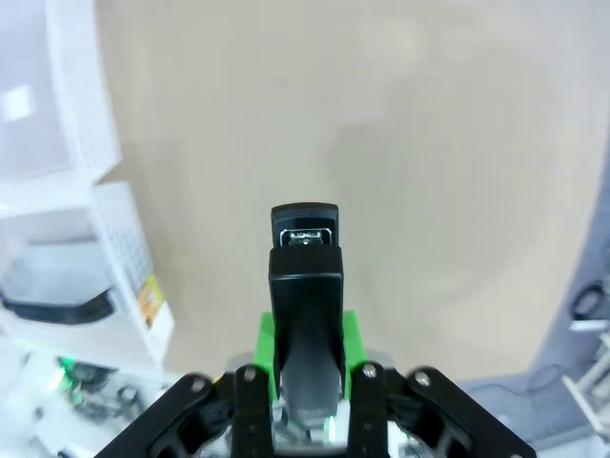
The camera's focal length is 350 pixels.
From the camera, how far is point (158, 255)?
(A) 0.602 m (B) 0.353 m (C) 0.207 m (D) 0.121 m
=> (B) 0.353 m
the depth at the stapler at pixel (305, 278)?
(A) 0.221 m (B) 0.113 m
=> (B) 0.113 m
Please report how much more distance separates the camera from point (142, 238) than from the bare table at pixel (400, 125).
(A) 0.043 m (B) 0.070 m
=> (B) 0.070 m
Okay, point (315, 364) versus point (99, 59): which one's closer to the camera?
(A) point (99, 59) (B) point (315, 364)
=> (B) point (315, 364)
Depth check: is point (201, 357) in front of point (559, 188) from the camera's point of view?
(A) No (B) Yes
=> (A) No
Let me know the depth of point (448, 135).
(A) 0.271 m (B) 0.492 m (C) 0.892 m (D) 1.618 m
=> (A) 0.271 m
